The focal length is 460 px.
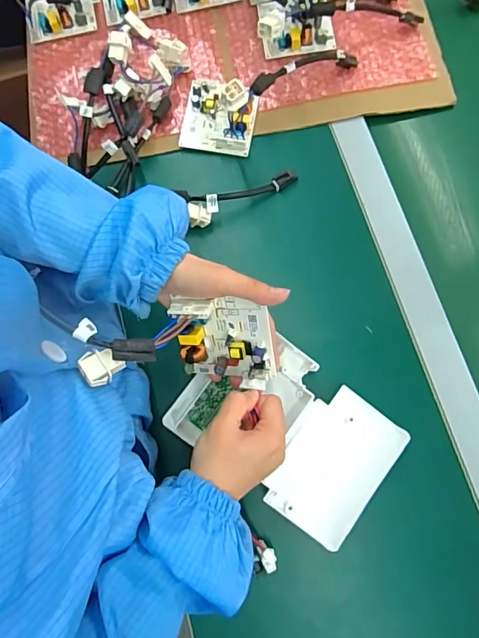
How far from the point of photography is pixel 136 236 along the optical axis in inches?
13.69

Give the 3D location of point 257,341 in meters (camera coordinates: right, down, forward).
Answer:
(0.015, 0.020, 0.396)

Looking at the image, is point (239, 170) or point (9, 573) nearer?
point (9, 573)

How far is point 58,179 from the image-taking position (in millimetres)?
363

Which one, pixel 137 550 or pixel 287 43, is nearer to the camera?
pixel 137 550

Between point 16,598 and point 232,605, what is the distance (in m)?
0.172

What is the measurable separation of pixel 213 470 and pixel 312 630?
212 mm

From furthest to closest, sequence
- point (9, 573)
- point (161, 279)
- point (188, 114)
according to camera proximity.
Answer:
point (188, 114)
point (161, 279)
point (9, 573)

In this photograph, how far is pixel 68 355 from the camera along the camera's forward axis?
0.345 meters

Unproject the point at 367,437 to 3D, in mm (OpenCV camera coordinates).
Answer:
(121, 112, 437)

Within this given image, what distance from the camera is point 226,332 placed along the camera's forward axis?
0.402 m

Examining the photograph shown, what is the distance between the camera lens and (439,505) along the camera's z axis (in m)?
0.481

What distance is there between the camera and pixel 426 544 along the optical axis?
1.515 ft

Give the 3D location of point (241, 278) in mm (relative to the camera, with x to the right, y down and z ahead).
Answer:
(1, -32, 361)

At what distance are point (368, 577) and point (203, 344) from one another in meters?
0.273

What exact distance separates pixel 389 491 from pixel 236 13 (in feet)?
2.007

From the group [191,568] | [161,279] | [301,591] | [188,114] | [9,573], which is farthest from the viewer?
[188,114]

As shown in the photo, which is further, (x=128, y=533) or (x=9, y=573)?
(x=128, y=533)

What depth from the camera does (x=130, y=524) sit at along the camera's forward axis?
12.61 inches

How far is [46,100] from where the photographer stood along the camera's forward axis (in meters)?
0.581

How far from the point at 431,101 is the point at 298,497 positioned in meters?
0.483

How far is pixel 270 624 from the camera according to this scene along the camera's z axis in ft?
1.429

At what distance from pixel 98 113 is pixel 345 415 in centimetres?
44.4
